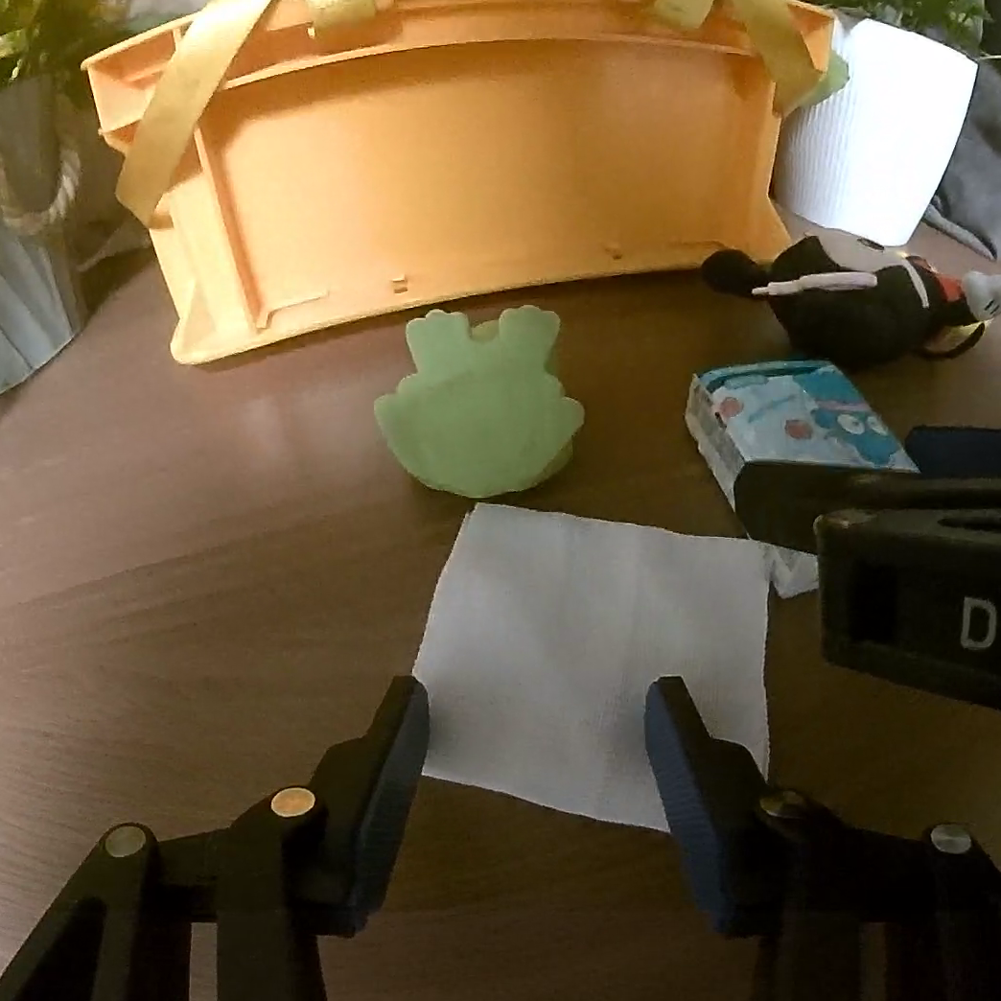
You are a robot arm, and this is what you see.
**Question:** How wide does the green sponge frog at pixel <481, 414> measure? Answer in millimetres.
**Answer:** 54

**Question:** Distance of the green sponge frog at pixel <481, 414> from the lens? Answer in millimetres.
**Answer:** 150

**Question:** What's the spatial distance between the orange basket at pixel <467, 170> and the green sponge frog at pixel <481, 414>? Answer in millimetres.
**Answer:** 114

**Question:** I'd like the distance from the camera to the wooden table at pixel <64, 620>. Answer in millimetres.
**Answer:** 142

